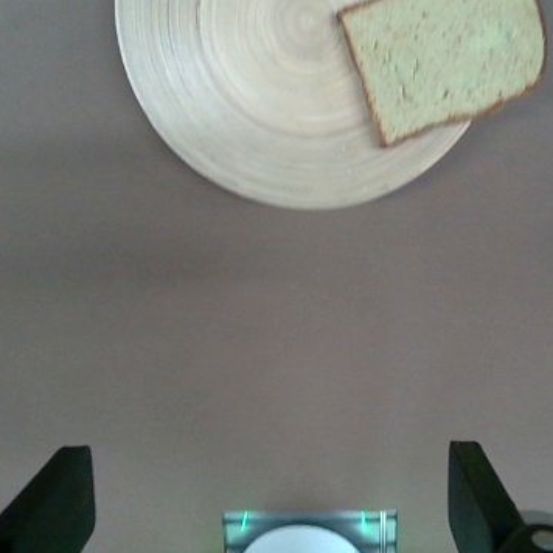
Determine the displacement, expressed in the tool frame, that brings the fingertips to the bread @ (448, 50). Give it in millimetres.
right 113 mm, up 170 mm, forward 308 mm

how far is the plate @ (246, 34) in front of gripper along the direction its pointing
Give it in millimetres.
351 mm

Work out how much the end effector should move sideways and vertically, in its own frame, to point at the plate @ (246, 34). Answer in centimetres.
left 4.5 cm, up 19.1 cm

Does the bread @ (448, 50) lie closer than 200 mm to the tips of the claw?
no

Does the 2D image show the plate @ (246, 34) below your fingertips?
no

